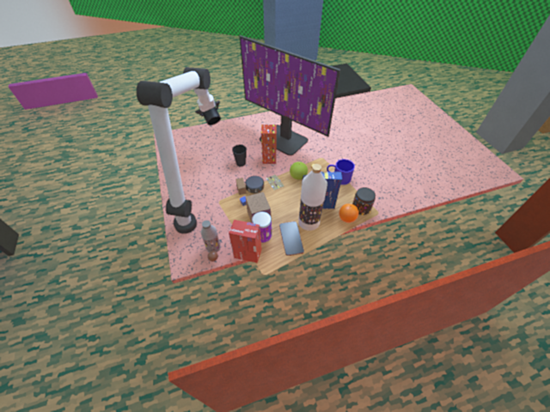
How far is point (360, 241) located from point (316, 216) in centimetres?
110.5

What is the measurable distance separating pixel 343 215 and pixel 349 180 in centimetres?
23.4

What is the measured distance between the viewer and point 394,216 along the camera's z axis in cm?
126.8

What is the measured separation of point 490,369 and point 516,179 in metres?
1.03

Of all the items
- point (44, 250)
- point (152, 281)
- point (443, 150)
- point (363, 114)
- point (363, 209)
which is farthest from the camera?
point (44, 250)

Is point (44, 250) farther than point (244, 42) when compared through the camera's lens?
Yes

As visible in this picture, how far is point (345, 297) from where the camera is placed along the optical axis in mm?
1885

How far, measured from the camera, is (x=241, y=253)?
3.605 feet

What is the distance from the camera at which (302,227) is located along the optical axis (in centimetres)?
122.4

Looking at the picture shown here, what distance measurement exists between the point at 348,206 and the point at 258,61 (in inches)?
29.93

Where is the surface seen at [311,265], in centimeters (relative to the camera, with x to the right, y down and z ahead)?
(24.5, 40.1, 202.5)

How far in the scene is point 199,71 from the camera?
40.99 inches

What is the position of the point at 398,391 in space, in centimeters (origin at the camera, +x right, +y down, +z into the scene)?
(64.0, 96.6, 156.5)

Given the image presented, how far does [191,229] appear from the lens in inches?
47.39

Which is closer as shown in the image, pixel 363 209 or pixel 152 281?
pixel 363 209

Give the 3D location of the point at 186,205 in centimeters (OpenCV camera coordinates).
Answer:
(-32.9, -0.2, 111.7)

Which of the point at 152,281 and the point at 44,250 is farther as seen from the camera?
the point at 44,250

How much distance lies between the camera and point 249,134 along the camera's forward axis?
5.298 ft

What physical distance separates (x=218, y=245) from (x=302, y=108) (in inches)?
28.05

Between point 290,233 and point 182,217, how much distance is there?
0.42m

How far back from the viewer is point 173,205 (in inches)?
43.76

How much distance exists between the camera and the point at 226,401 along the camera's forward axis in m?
1.27

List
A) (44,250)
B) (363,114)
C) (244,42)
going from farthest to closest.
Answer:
(44,250) > (363,114) > (244,42)
